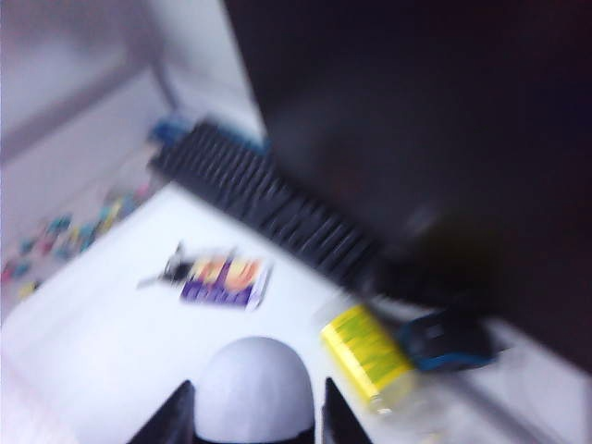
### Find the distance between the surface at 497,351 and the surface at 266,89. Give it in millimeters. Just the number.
347

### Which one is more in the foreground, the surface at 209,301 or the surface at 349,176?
surface at 349,176

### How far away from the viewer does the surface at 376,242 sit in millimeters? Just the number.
522

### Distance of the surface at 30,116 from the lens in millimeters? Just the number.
724

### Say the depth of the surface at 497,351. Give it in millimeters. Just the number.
425

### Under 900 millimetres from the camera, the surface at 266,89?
Yep

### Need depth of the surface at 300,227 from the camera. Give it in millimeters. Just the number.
564

